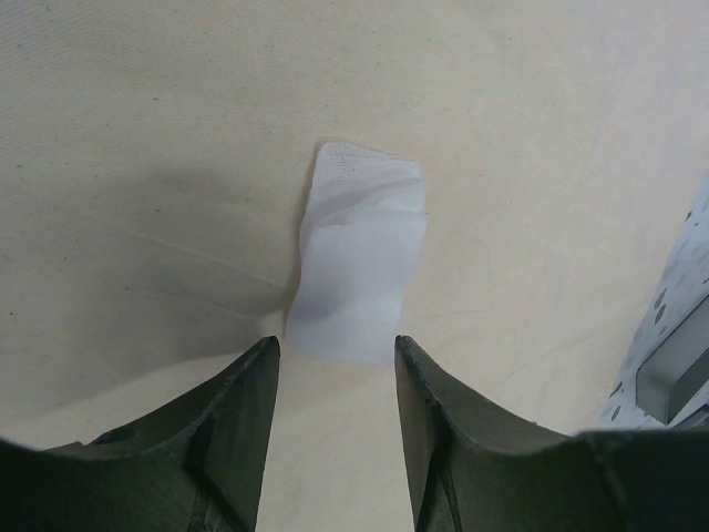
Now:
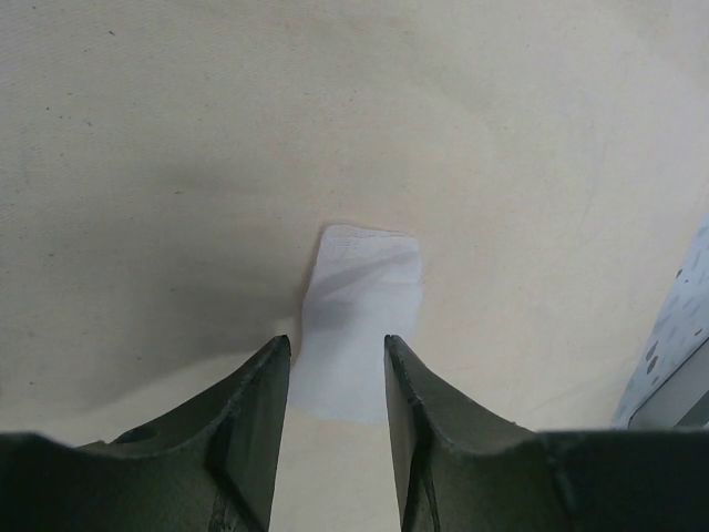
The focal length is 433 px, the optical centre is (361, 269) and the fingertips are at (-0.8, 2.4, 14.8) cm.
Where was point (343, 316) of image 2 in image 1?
[342, 248]
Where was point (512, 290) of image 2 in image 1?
[519, 227]
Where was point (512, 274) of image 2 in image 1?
[519, 208]
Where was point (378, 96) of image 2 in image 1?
out of view
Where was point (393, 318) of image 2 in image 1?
[395, 252]
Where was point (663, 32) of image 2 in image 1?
out of view
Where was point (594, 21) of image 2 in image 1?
out of view
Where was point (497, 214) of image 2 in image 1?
[503, 139]
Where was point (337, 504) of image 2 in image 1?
[345, 453]
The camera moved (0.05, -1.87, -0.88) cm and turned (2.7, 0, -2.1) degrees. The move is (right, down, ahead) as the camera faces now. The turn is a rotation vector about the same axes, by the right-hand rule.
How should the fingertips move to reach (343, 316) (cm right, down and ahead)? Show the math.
Same point in image 1: (342, 248)
Lens distortion: small
Corrected for the turn = (342, 248) rotated by (-2.7, 0, 2.1) degrees = (342, 268)
Parallax in y = 268 - 316 = -48 px
Pixels from centre = 268 - 269 = -1 px
Depth = (focal length * move down - pixels from centre * move ahead) / parallax = (433 * (-1.87) - (-1) * (-0.88)) / (-48) = (-809.71 - 0.88) / (-48) = -810.59 / (-48) = 16.9 cm
Right of the camera = (x - centre x) * depth / focal length = (343 - 361) * 16.9 / 433 = -0.7 cm
Down from the camera = (y - centre y) * depth / focal length = (316 - 269) * 16.9 / 433 = 1.8 cm
Offset = (right, down, depth) - fingertips = (-0.7, 1.8, 16.9) - (-0.8, 2.4, 14.8) = (0.1, -0.6, 2.1) cm
Would the fingertips close on that exact spot? no
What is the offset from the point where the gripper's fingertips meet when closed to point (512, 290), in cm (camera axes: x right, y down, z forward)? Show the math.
Same point in image 1: (519, 227)
Lens distortion: small
Corrected for the turn = (519, 227) rotated by (-2.7, 0, 2.1) degrees = (520, 253)
Parallax in y = 253 - 290 = -37 px
Pixels from centre = 253 - 269 = -16 px
Depth = (focal length * move down - pixels from centre * move ahead) / parallax = (433 * (-1.87) - (-16) * (-0.88)) / (-37) = (-809.71 - 14.08) / (-37) = -823.79 / (-37) = 22.3 cm
Right of the camera = (x - centre x) * depth / focal length = (512 - 361) * 22.3 / 433 = 7.8 cm
Down from the camera = (y - centre y) * depth / focal length = (290 - 269) * 22.3 / 433 = 1.1 cm
Offset = (right, down, depth) - fingertips = (7.8, 1.1, 22.3) - (-0.8, 2.4, 14.8) = (8.6, -1.3, 7.5) cm
Would the fingertips close on that exact spot? no
